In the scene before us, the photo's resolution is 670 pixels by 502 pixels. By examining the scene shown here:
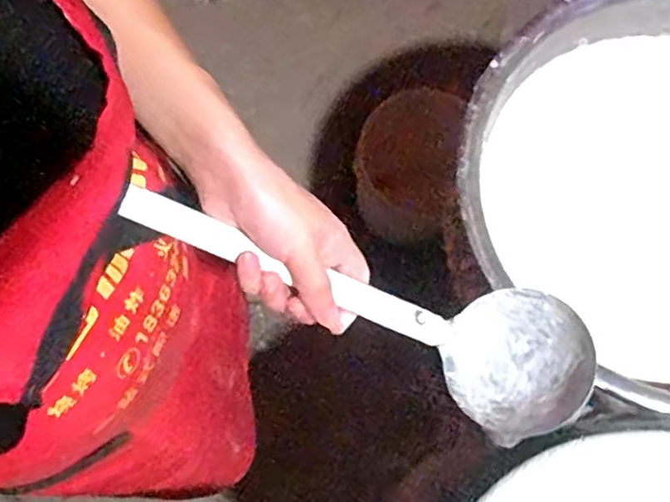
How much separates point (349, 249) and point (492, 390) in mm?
139

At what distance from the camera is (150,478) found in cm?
65.1

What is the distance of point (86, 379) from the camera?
15.77 inches

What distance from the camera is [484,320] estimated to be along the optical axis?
1.449 ft

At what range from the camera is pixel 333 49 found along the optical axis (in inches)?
61.32

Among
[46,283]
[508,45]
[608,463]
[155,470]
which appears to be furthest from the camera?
[508,45]

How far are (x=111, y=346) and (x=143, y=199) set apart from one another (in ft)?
0.355

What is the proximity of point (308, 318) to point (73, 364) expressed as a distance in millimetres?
150

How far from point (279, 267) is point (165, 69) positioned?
0.136 m

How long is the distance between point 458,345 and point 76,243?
267mm

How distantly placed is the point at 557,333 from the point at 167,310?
0.275 metres

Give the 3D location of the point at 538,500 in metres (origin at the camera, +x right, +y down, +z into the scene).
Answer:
(0.159, 0.195, 0.503)

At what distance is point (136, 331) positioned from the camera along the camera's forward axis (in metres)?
0.426

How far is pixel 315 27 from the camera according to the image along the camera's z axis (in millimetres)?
1575

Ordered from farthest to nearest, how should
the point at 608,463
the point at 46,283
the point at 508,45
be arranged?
1. the point at 508,45
2. the point at 608,463
3. the point at 46,283

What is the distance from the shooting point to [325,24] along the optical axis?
1.571 m

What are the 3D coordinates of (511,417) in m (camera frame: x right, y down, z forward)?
(0.115, 0.109, 0.420)

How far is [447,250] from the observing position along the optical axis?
49.14 inches

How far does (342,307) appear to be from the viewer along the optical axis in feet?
1.363

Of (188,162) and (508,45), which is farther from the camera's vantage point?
(508,45)

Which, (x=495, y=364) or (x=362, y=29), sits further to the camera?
(x=362, y=29)

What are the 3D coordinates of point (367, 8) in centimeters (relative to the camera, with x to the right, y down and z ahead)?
(8.0, -59.8, 157.1)

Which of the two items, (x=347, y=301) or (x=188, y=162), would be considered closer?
(x=188, y=162)
